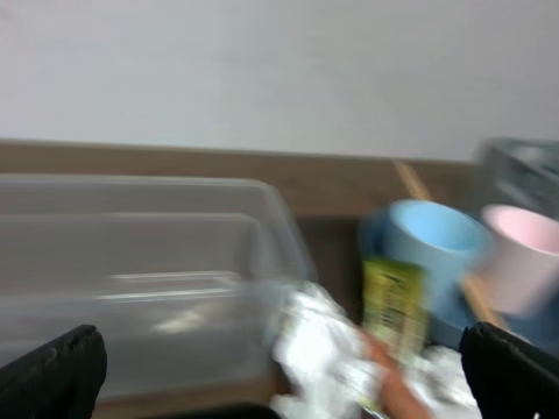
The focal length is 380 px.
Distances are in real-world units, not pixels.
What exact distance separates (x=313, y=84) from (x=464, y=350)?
1.743 feet

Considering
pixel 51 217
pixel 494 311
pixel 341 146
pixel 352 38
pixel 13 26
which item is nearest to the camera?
pixel 51 217

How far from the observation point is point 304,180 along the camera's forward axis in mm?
551

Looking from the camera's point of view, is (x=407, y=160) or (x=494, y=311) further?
(x=407, y=160)

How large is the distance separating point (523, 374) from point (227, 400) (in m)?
0.220

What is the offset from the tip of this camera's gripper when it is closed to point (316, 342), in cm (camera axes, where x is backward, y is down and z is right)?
(-16.7, 5.9, 2.6)

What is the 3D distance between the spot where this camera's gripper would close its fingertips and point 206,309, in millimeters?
129

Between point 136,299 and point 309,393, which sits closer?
point 136,299

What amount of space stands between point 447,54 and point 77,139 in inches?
22.90

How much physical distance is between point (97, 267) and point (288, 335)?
7.01 inches

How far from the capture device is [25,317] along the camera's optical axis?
188mm

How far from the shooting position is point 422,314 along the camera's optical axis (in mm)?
287

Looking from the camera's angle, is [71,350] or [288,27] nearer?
[71,350]

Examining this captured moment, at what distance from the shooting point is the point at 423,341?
30.9cm

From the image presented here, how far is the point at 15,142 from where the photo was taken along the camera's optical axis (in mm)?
527

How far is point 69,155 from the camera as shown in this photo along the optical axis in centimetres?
51.6

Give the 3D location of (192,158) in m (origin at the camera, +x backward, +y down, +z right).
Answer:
(-0.564, -0.075, -0.129)

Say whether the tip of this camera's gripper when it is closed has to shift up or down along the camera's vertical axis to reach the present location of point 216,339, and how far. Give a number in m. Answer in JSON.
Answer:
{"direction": "down", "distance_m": 0.046}

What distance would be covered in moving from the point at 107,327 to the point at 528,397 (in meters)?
0.197

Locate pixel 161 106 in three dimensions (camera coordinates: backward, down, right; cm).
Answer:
(-54.9, -15.0, -17.2)

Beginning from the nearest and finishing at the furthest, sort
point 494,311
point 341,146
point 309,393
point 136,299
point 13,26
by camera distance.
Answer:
point 136,299
point 309,393
point 494,311
point 13,26
point 341,146

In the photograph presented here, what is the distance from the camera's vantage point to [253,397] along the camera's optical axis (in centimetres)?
25.7

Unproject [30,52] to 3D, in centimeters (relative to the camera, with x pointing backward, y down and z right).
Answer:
(-48.1, -20.0, -31.8)

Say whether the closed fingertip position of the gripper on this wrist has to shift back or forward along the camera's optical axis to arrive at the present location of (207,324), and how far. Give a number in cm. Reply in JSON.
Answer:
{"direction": "forward", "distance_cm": 12.8}

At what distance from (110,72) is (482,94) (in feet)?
1.959

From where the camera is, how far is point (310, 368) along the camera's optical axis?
24.9cm

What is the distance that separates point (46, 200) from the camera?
0.926ft
